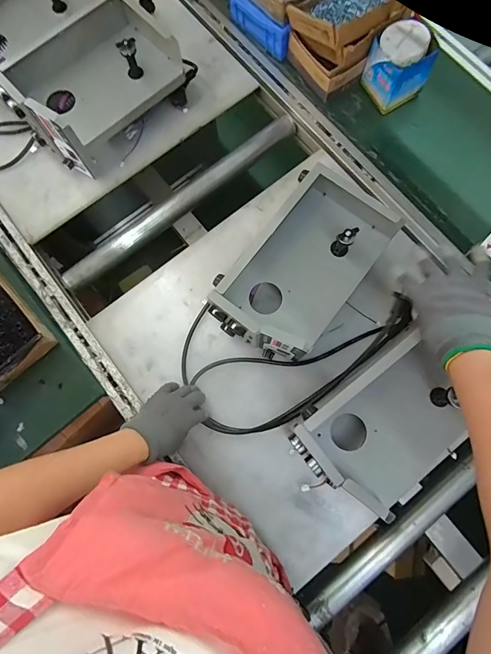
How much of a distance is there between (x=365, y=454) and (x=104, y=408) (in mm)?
709

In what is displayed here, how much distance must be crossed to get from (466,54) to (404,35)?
0.195 metres

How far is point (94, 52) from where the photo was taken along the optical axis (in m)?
0.684

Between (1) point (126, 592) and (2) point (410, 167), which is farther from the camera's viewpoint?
(2) point (410, 167)

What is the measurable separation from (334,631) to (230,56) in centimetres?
159.8

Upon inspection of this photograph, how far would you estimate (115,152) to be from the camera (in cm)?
72.5

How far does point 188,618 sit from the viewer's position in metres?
0.212

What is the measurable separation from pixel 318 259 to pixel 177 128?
43.8 cm

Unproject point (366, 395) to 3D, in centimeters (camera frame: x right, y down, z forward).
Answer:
(18.7, 10.5, 55.4)

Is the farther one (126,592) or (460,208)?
(460,208)

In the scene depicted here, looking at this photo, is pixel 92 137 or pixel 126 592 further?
pixel 92 137

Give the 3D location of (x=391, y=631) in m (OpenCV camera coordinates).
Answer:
(0.403, 0.844, 1.000)

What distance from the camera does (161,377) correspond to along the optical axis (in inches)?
25.84

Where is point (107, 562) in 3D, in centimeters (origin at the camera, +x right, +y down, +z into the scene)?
(-8.7, 14.8, 22.9)

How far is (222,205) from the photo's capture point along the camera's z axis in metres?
0.906

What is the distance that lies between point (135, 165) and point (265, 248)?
0.367 meters

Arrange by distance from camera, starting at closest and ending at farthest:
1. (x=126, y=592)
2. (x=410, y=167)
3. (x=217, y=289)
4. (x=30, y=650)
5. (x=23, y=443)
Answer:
1. (x=30, y=650)
2. (x=126, y=592)
3. (x=217, y=289)
4. (x=23, y=443)
5. (x=410, y=167)

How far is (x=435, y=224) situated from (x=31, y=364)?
798mm

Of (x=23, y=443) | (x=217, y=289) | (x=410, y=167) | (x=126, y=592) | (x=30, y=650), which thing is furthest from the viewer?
(x=410, y=167)

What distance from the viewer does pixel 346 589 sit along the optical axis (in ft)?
1.969

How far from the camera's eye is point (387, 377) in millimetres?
545

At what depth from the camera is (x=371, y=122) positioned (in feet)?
2.428

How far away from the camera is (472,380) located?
376 mm
